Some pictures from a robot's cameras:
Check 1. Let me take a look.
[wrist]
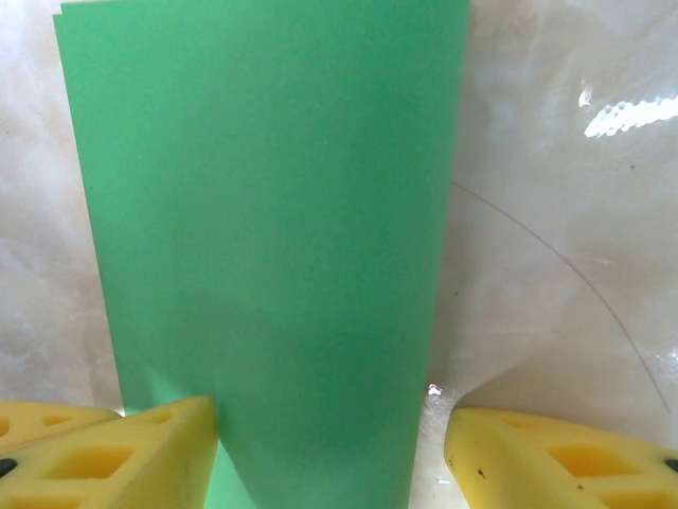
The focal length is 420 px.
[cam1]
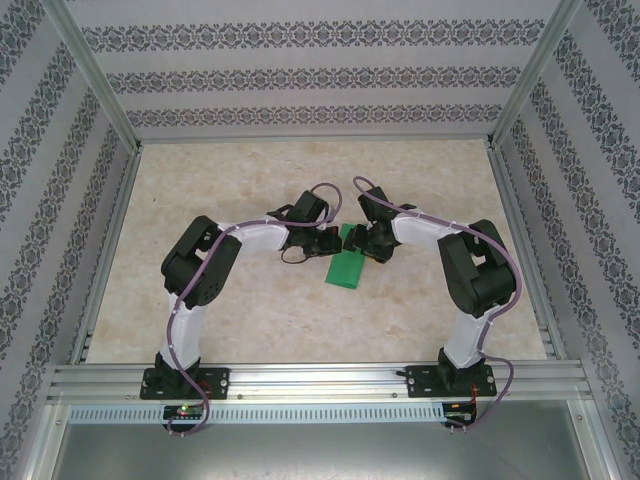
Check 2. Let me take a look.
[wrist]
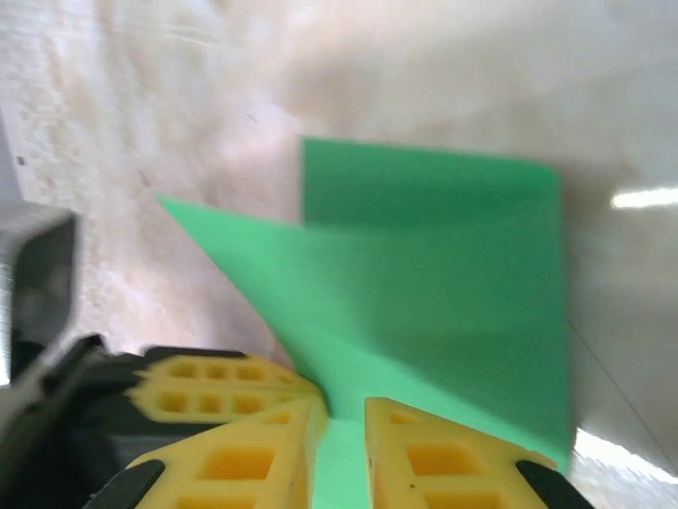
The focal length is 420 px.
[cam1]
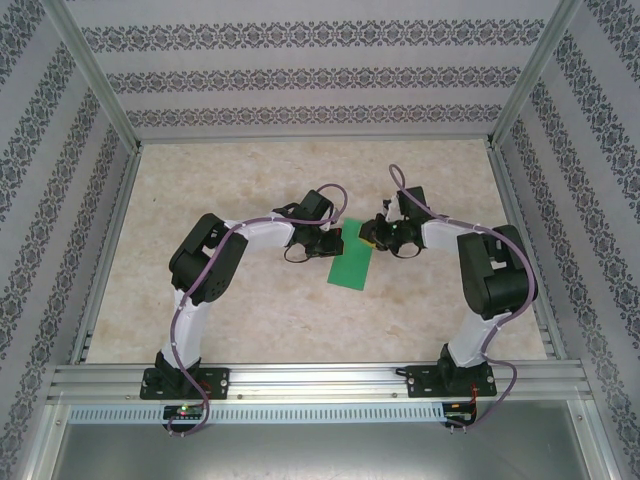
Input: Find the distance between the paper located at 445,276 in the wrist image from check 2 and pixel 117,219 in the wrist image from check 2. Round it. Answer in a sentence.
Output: The 3D distance between the paper located at 445,276 in the wrist image from check 2 and pixel 117,219 in the wrist image from check 2 comes to 25 centimeters.
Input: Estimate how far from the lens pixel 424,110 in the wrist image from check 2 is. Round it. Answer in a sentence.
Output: The picture puts pixel 424,110 in the wrist image from check 2 at a depth of 10 centimeters.
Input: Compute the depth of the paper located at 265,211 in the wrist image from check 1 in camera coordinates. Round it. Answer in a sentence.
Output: The picture puts the paper located at 265,211 in the wrist image from check 1 at a depth of 7 centimeters.
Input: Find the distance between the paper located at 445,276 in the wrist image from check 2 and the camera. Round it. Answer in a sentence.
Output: The distance from the camera to the paper located at 445,276 in the wrist image from check 2 is 11 centimeters.
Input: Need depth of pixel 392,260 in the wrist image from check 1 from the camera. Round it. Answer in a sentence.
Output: The picture puts pixel 392,260 in the wrist image from check 1 at a depth of 7 centimeters.
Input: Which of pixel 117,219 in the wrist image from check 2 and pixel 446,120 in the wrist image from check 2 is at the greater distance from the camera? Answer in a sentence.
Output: Of pixel 117,219 in the wrist image from check 2 and pixel 446,120 in the wrist image from check 2, the one farther from the camera is pixel 117,219 in the wrist image from check 2.
